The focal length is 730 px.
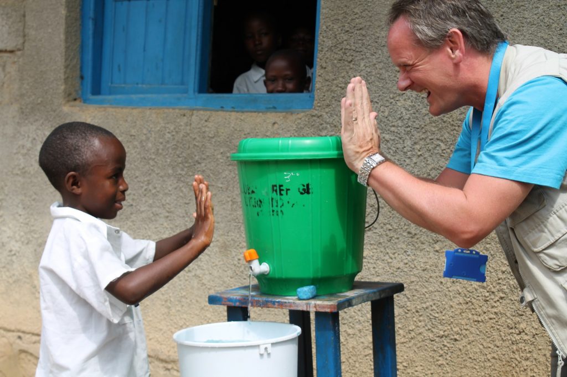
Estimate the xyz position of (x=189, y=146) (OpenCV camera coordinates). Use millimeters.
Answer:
(-513, -230, 3996)

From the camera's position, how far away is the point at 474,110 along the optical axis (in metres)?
2.26

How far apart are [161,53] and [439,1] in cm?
267

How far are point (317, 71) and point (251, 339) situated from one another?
5.50ft

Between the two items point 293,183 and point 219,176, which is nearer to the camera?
point 293,183

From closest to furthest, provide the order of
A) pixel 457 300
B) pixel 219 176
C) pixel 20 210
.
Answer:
pixel 457 300
pixel 219 176
pixel 20 210

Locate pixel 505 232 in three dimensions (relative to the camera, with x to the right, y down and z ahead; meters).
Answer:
(0.65, 0.13, 2.17)

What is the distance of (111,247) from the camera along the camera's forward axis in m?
2.32

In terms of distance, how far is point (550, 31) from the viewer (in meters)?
2.97

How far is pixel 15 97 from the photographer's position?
466cm

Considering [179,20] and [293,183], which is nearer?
[293,183]

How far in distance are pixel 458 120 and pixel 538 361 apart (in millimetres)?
1063

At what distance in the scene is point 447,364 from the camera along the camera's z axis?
3.25 meters

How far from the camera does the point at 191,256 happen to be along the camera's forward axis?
2258mm

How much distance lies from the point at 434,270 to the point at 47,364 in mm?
1691

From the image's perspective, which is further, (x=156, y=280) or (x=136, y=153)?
(x=136, y=153)

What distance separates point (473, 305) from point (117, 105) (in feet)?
7.91

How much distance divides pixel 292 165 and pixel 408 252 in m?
1.29

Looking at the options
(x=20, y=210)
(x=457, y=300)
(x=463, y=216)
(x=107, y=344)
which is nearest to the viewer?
(x=463, y=216)

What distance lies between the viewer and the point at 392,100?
337 centimetres

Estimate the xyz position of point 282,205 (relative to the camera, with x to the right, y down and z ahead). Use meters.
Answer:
(0.00, 0.05, 2.24)

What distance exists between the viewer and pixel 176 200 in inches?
159

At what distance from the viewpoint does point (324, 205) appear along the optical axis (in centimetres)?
224
